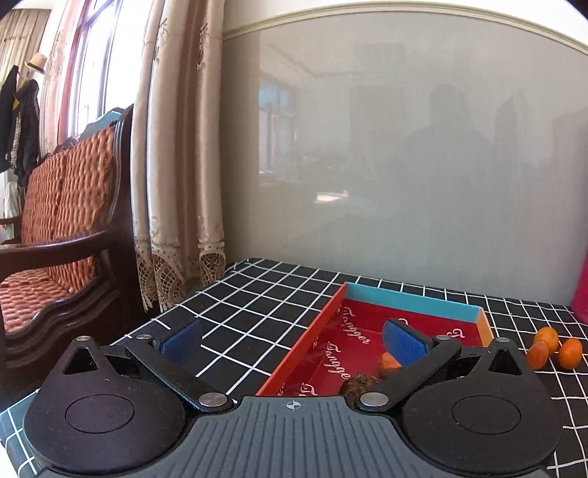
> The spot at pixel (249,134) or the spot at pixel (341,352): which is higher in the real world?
The spot at pixel (249,134)
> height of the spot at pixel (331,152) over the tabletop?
21.2 centimeters
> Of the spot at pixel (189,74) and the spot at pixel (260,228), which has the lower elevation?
The spot at pixel (260,228)
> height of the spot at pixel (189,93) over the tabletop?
35.1 centimeters
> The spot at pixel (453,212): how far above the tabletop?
12.7 centimeters
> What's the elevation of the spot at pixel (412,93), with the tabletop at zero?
33.5 centimeters
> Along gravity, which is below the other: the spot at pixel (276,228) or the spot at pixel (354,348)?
The spot at pixel (354,348)
